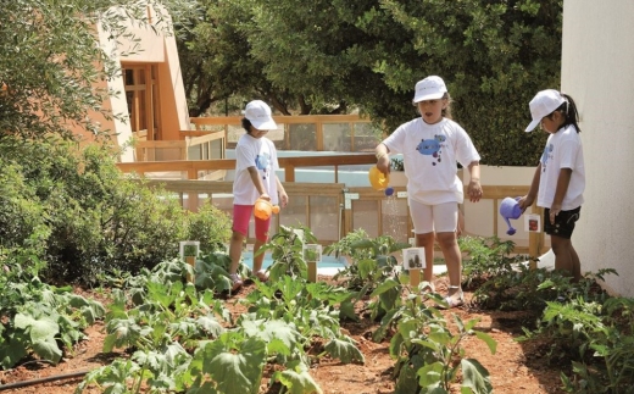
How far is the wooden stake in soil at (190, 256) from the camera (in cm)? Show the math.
Endpoints: (192, 240), (192, 267)
Physical size ≈ 18.2 cm
Size in pixels = 267 - 240 = 27 px
Focal length ≈ 1050 px
Distance = focal length * physical size / size in pixels = 1050 * 18.2 / 27 = 707.8 cm
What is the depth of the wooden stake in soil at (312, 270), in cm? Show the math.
Endpoints: (311, 261), (312, 282)
Physical size ≈ 13.5 cm
Size in pixels = sqrt((312 - 311)^2 + (282 - 261)^2) = 21 px
Distance = focal length * physical size / size in pixels = 1050 * 13.5 / 21 = 675.0 cm
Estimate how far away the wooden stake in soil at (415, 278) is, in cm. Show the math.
Endpoints: (414, 268), (414, 287)
Physical size ≈ 10.5 cm
Size in pixels = 287 - 268 = 19 px
Distance = focal length * physical size / size in pixels = 1050 * 10.5 / 19 = 580.3 cm
